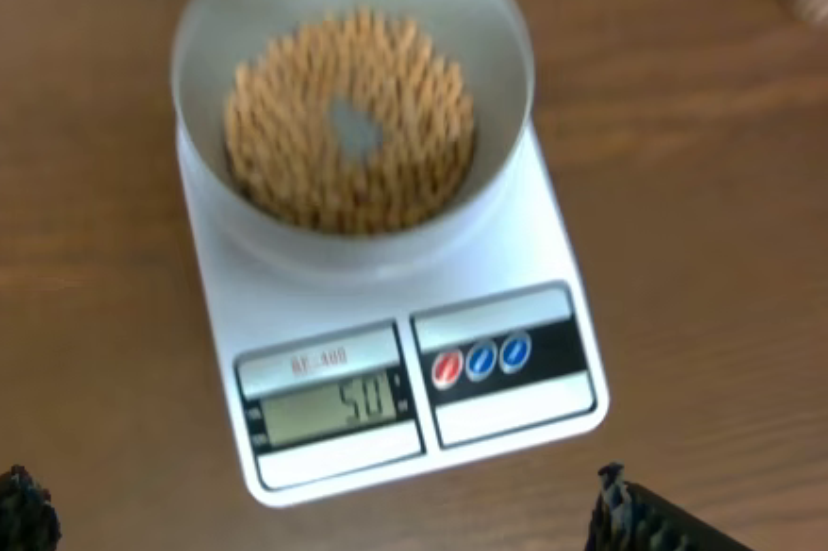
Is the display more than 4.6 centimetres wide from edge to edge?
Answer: No.
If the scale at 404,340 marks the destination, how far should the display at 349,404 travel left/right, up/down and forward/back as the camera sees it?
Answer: Right 2.2 centimetres; up 2.6 centimetres; forward 0.3 centimetres.
